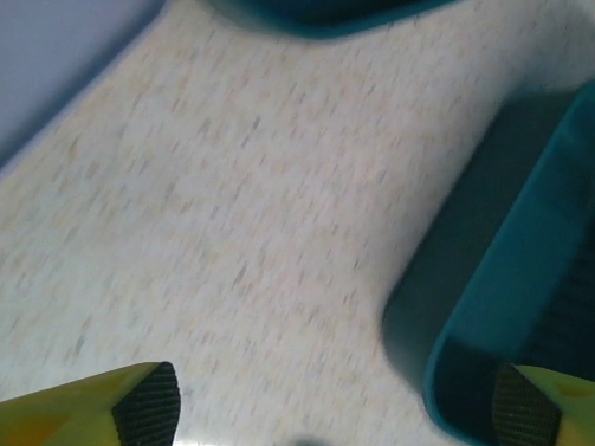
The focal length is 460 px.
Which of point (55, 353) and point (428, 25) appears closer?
point (55, 353)

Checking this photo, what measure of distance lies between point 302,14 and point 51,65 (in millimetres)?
121

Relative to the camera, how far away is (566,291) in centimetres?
34.5

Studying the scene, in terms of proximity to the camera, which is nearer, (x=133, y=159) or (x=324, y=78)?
(x=133, y=159)

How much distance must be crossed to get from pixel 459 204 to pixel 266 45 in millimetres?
155

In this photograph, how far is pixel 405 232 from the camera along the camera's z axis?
0.983 feet

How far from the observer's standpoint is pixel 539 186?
1.120 ft

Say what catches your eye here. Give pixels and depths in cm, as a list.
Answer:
- bench (247, 207): 25.3 cm

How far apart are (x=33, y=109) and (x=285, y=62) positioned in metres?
0.12

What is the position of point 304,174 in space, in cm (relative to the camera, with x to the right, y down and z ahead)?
(0.4, -2.8, 26.3)

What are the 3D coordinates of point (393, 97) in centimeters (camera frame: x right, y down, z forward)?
(5.9, -7.6, 27.6)

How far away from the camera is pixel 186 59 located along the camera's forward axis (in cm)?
22.5

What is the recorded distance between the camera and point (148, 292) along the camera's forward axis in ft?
0.79

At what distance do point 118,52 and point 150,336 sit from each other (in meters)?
0.14

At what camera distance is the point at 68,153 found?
21.4 cm

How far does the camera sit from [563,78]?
0.33m

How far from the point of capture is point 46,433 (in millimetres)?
72

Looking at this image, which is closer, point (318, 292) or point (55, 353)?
point (55, 353)
